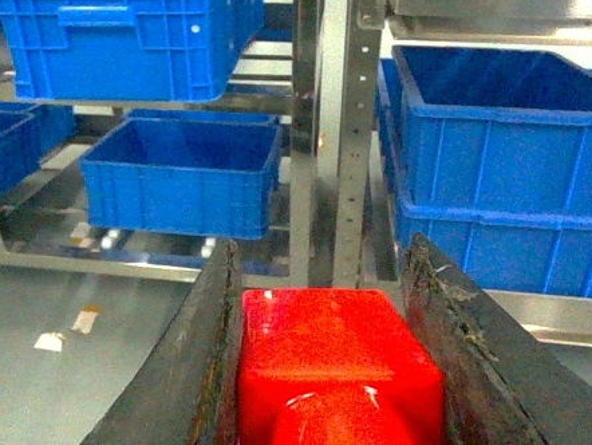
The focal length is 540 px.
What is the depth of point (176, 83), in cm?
78.3
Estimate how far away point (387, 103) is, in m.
1.266
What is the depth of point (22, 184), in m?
1.585
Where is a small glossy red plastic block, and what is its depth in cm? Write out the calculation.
Position in the image: (332, 367)
Opposite edges: (239, 371), (441, 371)
Size in pixels = 441 - 239 = 202 px
Real size ≈ 2.9 cm
Distance = focal length × real size / size in pixels = 540 × 2.9 / 202 = 7.8 cm
